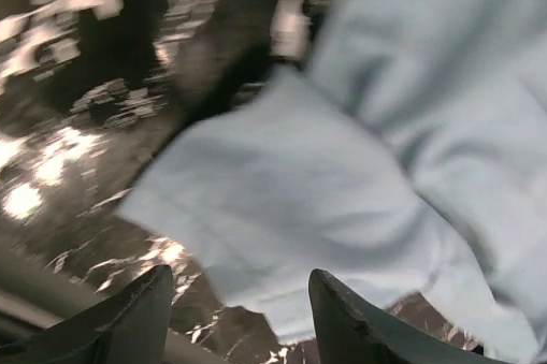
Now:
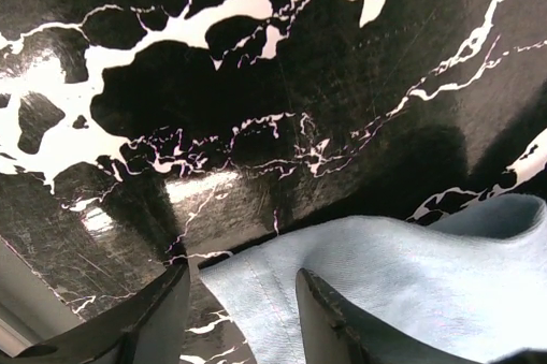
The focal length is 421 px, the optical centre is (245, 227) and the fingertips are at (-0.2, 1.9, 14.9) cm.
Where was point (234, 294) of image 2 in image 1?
[148, 216]
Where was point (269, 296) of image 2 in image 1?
[171, 210]
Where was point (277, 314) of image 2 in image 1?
[182, 218]
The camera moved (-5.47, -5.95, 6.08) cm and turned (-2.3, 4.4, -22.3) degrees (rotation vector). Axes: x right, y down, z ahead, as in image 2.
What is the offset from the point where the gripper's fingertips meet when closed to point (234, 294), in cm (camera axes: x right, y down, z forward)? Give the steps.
Match in image 1: (148, 216)
Lens distortion: small
Corrected for the turn = (148, 216) rotated by (2.3, -4.4, 22.3) degrees = (129, 156)
Shift in y = 156 − 294 = -138 px
Pixels from centre = 156 − 227 = -71 px
Depth = (focal length × move down − pixels from centre × move ahead) / shift = (421 × (-5.95) − (-71) × 6.08) / (-138) = (-2504.95 − (-431.68)) / (-138) = -2073.27 / (-138) = 15.0 cm
Right of the camera = (x − centre x) × depth / focal length = (234 − 245) × 15.0 / 421 = -0.4 cm
Down from the camera = (y − centre y) × depth / focal length = (294 − 227) × 15.0 / 421 = 2.4 cm
Offset = (right, down, depth) − fingertips = (-0.4, 2.4, 15.0) − (-0.2, 1.9, 14.9) = (-0.2, 0.5, 0.1) cm
Would the fingertips close on that exact spot? yes
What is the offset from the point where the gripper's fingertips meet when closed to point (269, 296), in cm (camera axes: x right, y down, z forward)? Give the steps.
Match in image 1: (171, 210)
Lens distortion: small
Corrected for the turn = (171, 210) rotated by (2.3, -4.4, 22.3) degrees = (153, 159)
Shift in y = 159 − 296 = -137 px
Pixels from centre = 159 − 227 = -68 px
Depth = (focal length × move down − pixels from centre × move ahead) / shift = (421 × (-5.95) − (-68) × 6.08) / (-137) = (-2504.95 − (-413.44)) / (-137) = -2091.51 / (-137) = 15.3 cm
Right of the camera = (x − centre x) × depth / focal length = (269 − 245) × 15.3 / 421 = 0.9 cm
Down from the camera = (y − centre y) × depth / focal length = (296 − 227) × 15.3 / 421 = 2.5 cm
Offset = (right, down, depth) − fingertips = (0.9, 2.5, 15.3) − (-0.2, 1.9, 14.9) = (1.1, 0.6, 0.4) cm
Would the fingertips close on that exact spot? yes
